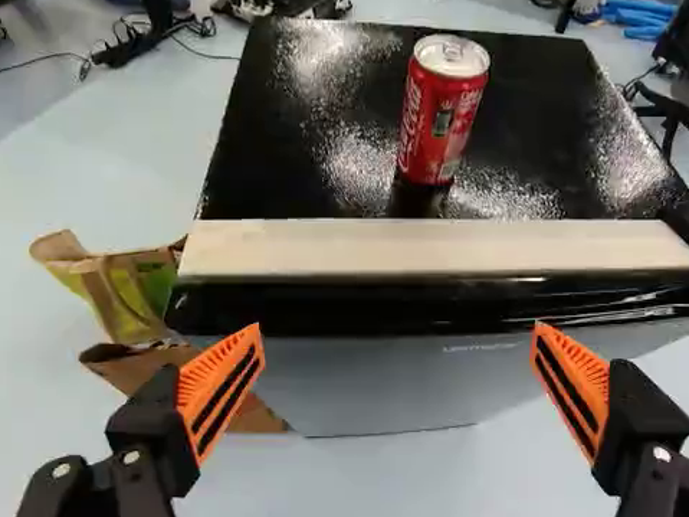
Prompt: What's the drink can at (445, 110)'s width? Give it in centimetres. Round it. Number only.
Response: 6

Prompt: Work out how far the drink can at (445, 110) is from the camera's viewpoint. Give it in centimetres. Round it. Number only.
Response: 25

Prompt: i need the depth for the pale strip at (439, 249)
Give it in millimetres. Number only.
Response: 277

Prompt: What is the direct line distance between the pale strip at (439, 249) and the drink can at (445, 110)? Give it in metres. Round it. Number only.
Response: 0.10

